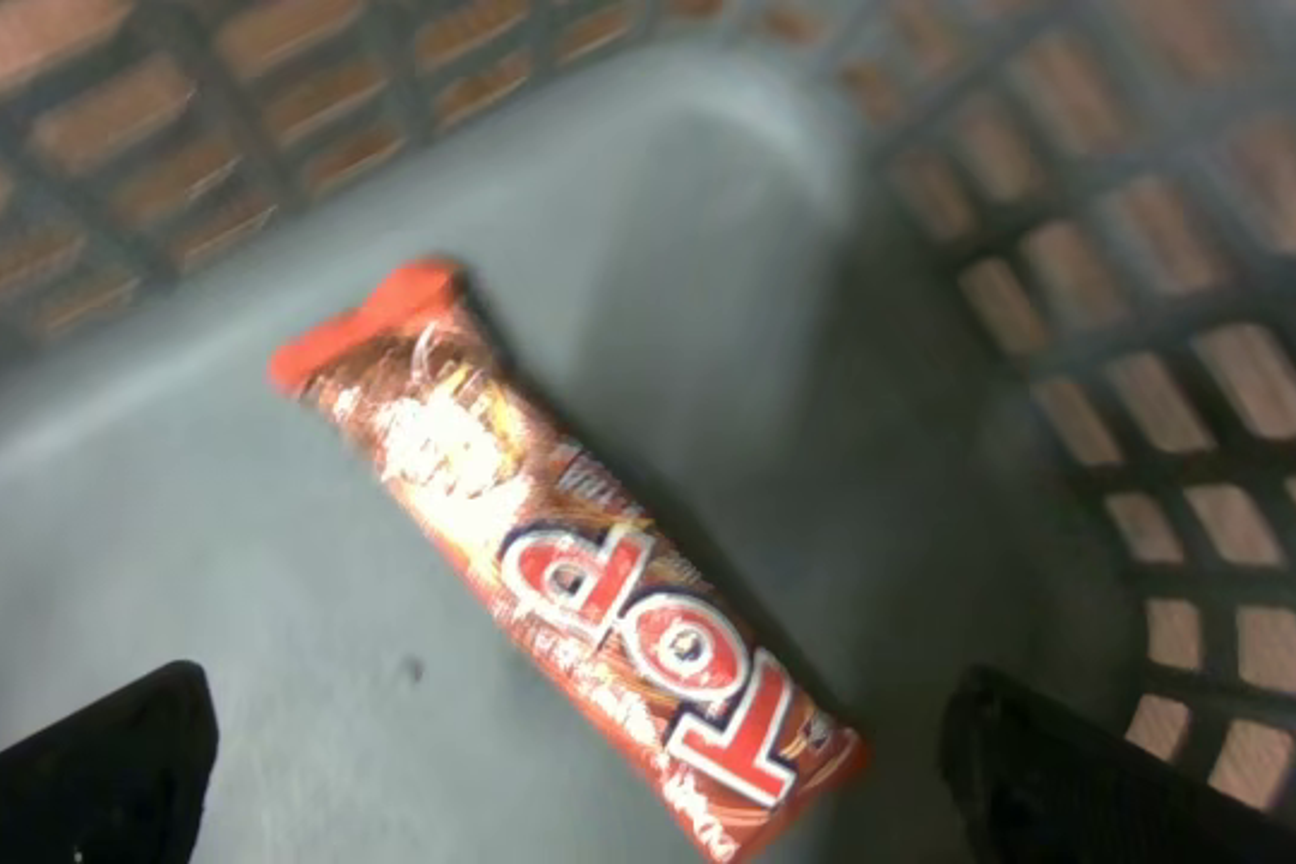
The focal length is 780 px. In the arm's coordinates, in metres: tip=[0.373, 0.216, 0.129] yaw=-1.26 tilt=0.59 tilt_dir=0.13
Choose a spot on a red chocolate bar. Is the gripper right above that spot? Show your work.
Red chocolate bar: pixel (570, 598)
Spot straight below the gripper: (523, 618)
Offset right in the picture ≈ 0.011 m
Offset up in the picture ≈ 0.005 m
Picture right, in the arm's axes = (cos(yaw), sin(yaw)) = (cos(-1.26), sin(-1.26)) = (0.306, -0.952)
Picture up, in the arm's axes = (-sin(yaw), cos(yaw)) = (0.952, 0.306)
Move = offset right * picture right + offset up * picture up = 0.011 * (0.306, -0.952) + 0.005 * (0.952, 0.306) = (0.008, -0.009) m
Goal = tip + move = (0.373, 0.216) + (0.008, -0.009) = (0.381, 0.207) m
Length of the move = sqrt(0.008^2 + (-0.009)^2) = 0.012 m
Lined up (within 0.02 m)? 0.012 < 0.02, so yes
